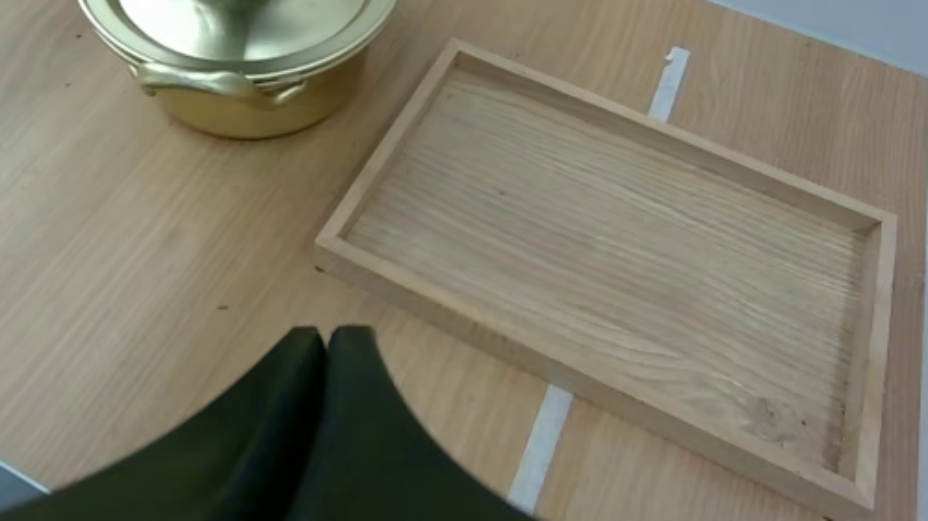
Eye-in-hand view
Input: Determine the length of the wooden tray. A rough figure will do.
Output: 261 millimetres.
